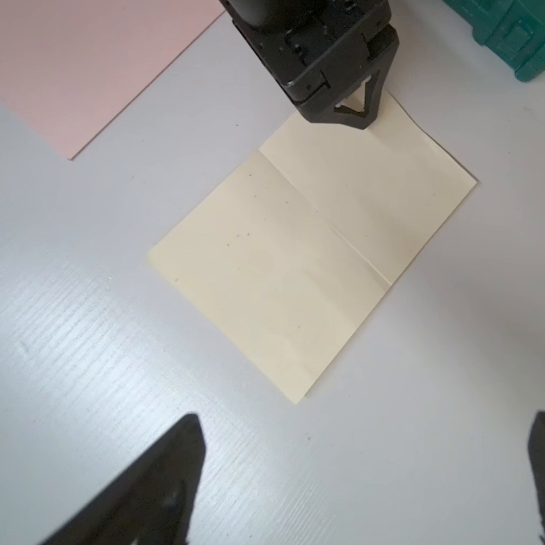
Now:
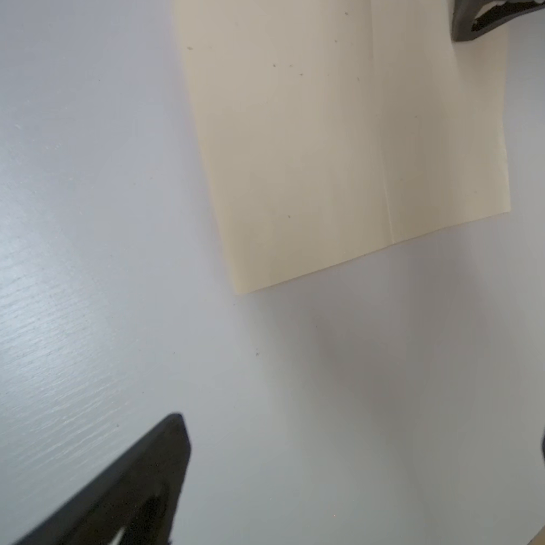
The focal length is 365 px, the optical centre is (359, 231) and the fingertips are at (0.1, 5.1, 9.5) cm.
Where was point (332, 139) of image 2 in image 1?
[291, 251]
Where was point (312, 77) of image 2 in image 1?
[252, 224]
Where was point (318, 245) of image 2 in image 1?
[326, 328]
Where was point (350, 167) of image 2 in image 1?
[317, 259]
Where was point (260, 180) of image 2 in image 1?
[257, 310]
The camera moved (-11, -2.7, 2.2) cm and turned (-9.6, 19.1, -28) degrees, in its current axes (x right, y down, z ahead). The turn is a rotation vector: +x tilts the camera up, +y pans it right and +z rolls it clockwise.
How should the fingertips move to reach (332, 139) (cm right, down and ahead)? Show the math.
Same point in image 1: (291, 251)
Lens distortion: small
Without the rotation = (291, 251) rotated by (9.6, -19.1, 28) degrees = (169, 118)
Shift in x = 169 - 332 = -163 px
Pixels from centre = 169 - 359 = -190 px
Depth = (focal length · move right - pixels from centre · move ahead) / shift = (365 · (-11) - (-190) · 2.2) / (-163) = (-4015 - (-418)) / (-163) = -3597 / (-163) = 22.1 cm
Right of the camera ≈ -1.6 cm
Down from the camera ≈ -5.2 cm
Offset = (right, down, depth) - fingertips = (-1.6, -5.2, 22.1) - (0.1, 5.1, 9.5) = (-1.7, -10.3, 12.6) cm
Between the fingers? no
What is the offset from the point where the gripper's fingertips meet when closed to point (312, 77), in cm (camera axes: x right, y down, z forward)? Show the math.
Same point in image 1: (252, 224)
Lens distortion: small
Without the rotation = (252, 224) rotated by (9.6, -19.1, 28) degrees = (135, 64)
Shift in x = 135 - 312 = -177 px
Pixels from centre = 135 - 359 = -224 px
Depth = (focal length · move right - pixels from centre · move ahead) / shift = (365 · (-11) - (-224) · 2.2) / (-177) = (-4015 - (-492.8)) / (-177) = -3522.2 / (-177) = 19.9 cm
Right of the camera ≈ -2.6 cm
Down from the camera ≈ -7.8 cm
Offset = (right, down, depth) - fingertips = (-2.6, -7.8, 19.9) - (0.1, 5.1, 9.5) = (-2.7, -12.9, 10.4) cm
Between the fingers? no
